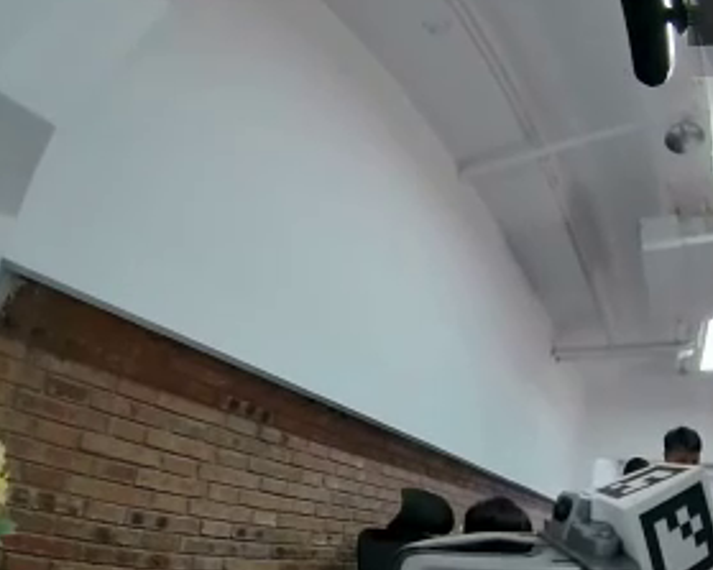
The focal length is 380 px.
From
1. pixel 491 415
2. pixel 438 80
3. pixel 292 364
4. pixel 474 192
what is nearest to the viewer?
pixel 292 364

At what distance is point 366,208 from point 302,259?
0.454 metres

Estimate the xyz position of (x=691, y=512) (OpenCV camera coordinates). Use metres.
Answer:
(0.193, 0.112, 0.153)

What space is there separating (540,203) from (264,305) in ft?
6.949

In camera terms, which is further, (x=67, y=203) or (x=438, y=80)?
(x=438, y=80)

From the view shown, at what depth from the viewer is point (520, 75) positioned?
2.023 meters

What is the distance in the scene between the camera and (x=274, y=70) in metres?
1.406

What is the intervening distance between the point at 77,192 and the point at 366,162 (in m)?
1.162

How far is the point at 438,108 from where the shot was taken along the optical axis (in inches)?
84.77

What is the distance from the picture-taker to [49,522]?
668mm

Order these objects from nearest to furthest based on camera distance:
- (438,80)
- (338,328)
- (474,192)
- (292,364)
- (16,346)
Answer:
(16,346), (292,364), (338,328), (438,80), (474,192)

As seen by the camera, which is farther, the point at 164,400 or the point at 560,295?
the point at 560,295

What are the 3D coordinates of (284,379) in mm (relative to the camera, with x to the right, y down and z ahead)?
(-224, 289, 1166)

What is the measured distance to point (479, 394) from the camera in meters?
2.183

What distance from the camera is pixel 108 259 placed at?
0.850 m

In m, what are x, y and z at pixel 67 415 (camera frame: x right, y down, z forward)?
(-0.733, 0.287, 0.792)

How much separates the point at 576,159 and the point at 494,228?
27.56 inches

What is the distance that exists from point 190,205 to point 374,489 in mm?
1362

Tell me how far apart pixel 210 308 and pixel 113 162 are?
455 millimetres

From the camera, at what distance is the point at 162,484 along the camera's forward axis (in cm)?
91.4

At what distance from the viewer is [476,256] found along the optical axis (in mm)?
2419

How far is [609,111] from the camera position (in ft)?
6.616
